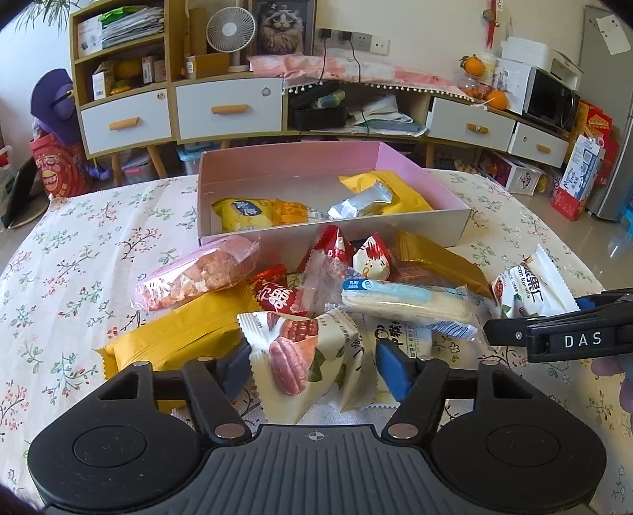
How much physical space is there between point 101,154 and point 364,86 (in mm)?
1013

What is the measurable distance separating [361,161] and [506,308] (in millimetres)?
292

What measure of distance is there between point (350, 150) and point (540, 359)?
13.68 inches

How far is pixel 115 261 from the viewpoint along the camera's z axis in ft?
0.784

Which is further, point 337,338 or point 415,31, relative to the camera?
point 415,31

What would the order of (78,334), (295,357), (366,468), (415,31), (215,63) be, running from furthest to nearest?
1. (415,31)
2. (215,63)
3. (78,334)
4. (295,357)
5. (366,468)

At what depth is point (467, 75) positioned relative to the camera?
102.3cm

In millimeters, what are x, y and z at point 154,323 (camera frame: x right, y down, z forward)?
(-93, 28, 148)

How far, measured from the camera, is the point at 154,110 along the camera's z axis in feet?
2.529

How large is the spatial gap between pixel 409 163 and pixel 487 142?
103.1 cm

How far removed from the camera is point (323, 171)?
0.386m

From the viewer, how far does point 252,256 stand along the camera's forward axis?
6.91 inches

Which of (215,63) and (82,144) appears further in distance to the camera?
(82,144)

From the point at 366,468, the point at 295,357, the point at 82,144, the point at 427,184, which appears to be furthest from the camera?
the point at 82,144

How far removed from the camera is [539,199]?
49.54 inches

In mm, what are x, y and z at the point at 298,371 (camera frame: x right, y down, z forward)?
(-8, 40, 116)

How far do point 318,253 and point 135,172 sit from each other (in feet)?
3.562

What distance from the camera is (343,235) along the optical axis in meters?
0.214

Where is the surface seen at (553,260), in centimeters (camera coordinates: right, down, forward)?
(29.9, -1.7, 28.7)

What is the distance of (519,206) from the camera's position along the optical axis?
39.0 centimetres

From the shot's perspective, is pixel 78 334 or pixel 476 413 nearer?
pixel 476 413

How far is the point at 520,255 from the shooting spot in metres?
0.288

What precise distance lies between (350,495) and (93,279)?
0.283 metres
